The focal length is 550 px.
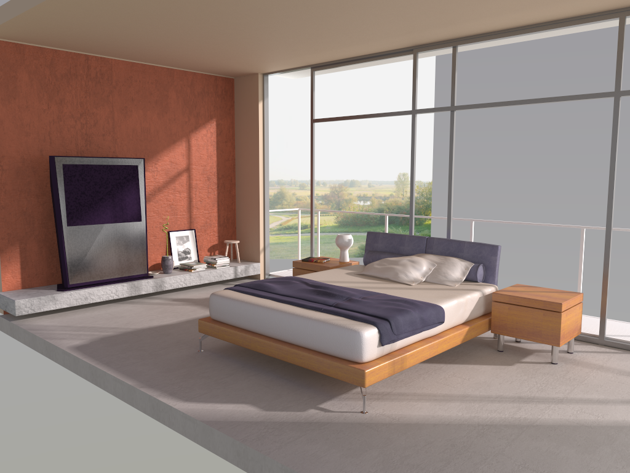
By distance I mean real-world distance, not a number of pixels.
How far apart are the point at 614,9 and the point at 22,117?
20.9 feet

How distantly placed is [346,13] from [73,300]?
4426mm

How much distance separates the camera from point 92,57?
6.94m

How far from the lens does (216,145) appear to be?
333 inches

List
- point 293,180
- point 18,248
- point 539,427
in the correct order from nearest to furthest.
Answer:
point 539,427 < point 18,248 < point 293,180

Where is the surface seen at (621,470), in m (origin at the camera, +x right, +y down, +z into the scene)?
(1.73, 1.32, 3.07)

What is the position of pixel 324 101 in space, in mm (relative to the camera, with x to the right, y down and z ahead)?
(440, -6197, 25150)

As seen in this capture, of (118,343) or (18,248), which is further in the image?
(18,248)

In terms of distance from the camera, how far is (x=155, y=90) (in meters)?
7.63

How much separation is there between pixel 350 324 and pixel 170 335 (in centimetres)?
240

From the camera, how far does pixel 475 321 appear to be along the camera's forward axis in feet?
16.5

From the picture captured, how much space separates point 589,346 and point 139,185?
555 cm

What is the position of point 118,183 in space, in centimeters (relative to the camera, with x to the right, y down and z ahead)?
(-248, -67, 689)

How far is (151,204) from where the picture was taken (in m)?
7.72

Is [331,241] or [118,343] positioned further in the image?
[331,241]

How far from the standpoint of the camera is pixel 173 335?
5616 mm

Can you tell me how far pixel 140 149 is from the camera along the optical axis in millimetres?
7527

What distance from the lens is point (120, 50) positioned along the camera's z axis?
675cm

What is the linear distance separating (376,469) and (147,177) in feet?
18.7

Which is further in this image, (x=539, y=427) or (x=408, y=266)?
(x=408, y=266)

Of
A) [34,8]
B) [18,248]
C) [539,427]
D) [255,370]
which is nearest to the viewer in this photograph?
[539,427]

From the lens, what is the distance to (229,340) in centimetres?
479

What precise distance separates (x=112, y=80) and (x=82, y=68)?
1.36ft
